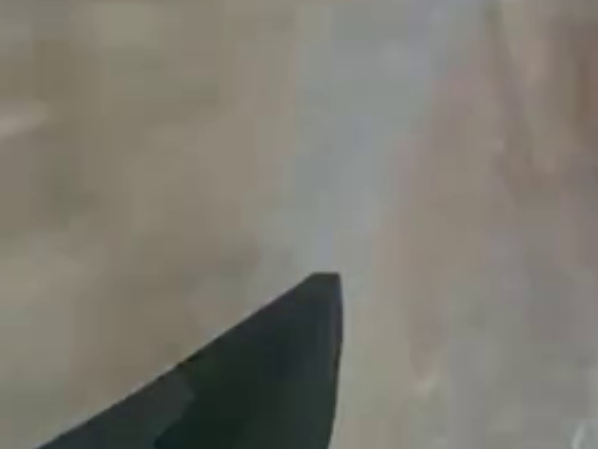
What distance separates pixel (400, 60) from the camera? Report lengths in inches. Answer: approx. 7.4 inches
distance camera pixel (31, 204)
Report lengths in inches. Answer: approx. 6.3 inches
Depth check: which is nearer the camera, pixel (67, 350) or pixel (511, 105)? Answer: pixel (67, 350)
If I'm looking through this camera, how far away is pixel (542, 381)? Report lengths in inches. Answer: approx. 6.7 inches
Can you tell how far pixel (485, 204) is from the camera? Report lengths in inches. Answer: approx. 7.1 inches
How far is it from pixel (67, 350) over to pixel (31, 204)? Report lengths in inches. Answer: approx. 1.2 inches
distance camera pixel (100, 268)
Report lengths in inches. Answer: approx. 6.2 inches
